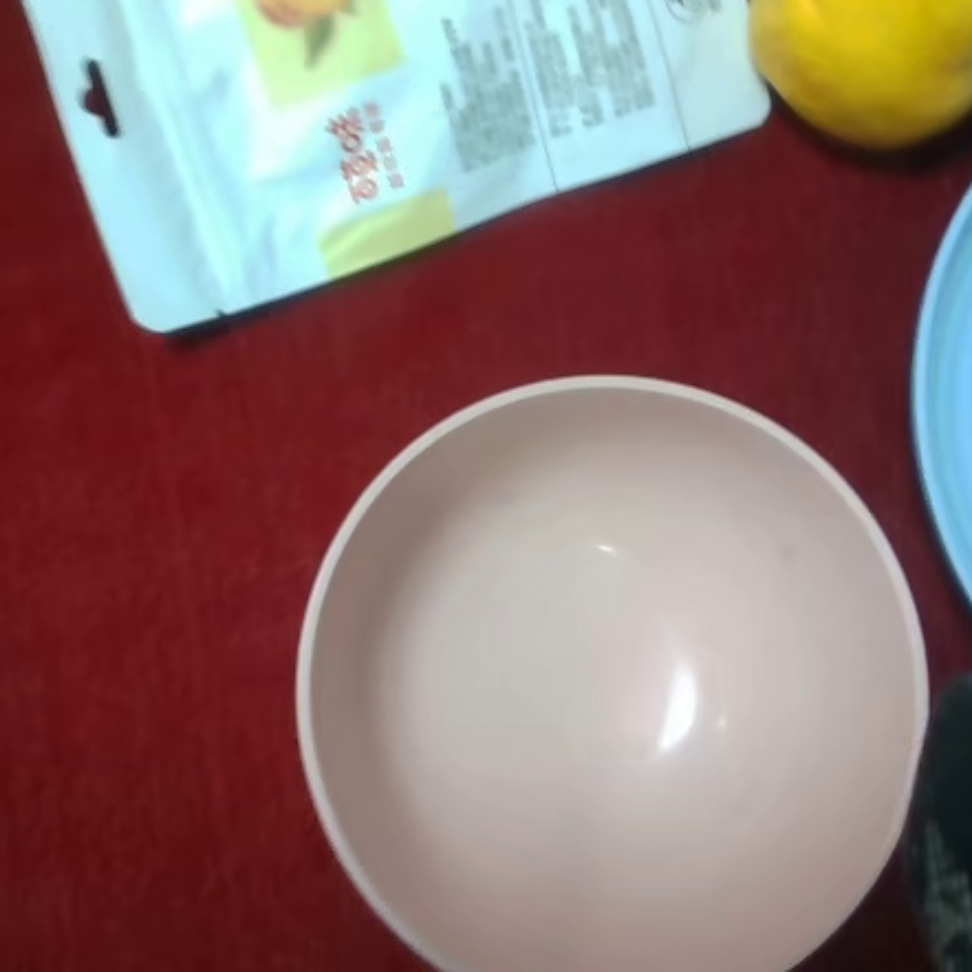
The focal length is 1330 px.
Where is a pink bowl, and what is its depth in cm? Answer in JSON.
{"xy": [613, 675], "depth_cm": 37.7}
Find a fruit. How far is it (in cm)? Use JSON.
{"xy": [891, 12], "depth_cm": 34.8}
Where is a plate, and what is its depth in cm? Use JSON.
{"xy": [964, 397], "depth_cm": 39.1}
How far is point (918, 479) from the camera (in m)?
0.394
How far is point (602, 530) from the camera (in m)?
0.376
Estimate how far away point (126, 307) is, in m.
0.388
